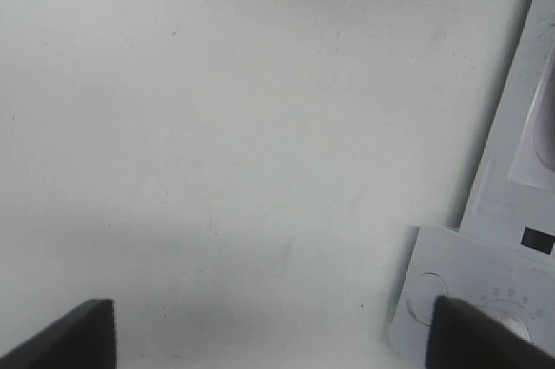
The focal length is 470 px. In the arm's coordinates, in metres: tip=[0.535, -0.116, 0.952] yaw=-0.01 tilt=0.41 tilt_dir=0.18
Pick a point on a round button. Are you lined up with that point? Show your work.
Round button: pixel (429, 285)
Where the gripper would land: (143, 179)
Offset right in the picture: about 0.170 m
Offset up in the picture: about -0.070 m
Picture right, in the arm's axes = (cos(yaw), sin(yaw)) = (cos(-0.01), sin(-0.01)) = (1.000, -0.010)
Picture up, in the arm's axes = (-sin(yaw), cos(yaw)) = (0.010, 1.000)
Move = offset right * picture right + offset up * picture up = 0.170 * (1.000, -0.010) + (-0.070) * (0.010, 1.000) = (0.169, -0.072) m
Goal = tip + move = (0.535, -0.116) + (0.169, -0.072) = (0.704, -0.188) m
Length of the move = sqrt(0.169^2 + (-0.072)^2) = 0.184 m
Lined up (within 0.02 m)? 0.184 >= 0.02, so no
